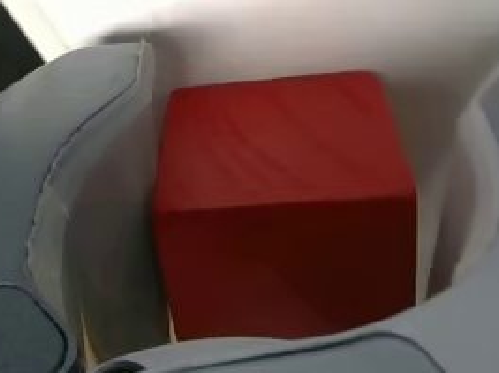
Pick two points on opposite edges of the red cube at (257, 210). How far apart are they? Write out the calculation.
Real size ≈ 3.9 cm
Edge pixels: (155, 220), (415, 196)
Size in pixels = sqrt((415 - 155)^2 + (220 - 196)^2) = 261 px
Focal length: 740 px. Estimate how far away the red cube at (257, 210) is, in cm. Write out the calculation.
Distance from the camera = focal length * real size / size in pixels = 740 * 3.9 / 261 = 11.1 cm
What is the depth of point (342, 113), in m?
0.127
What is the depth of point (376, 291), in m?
0.116
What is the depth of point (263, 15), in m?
0.137
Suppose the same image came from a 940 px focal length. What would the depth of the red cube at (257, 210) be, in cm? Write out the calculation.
Distance from the camera = focal length * real size / size in pixels = 940 * 3.9 / 261 = 14.0 cm
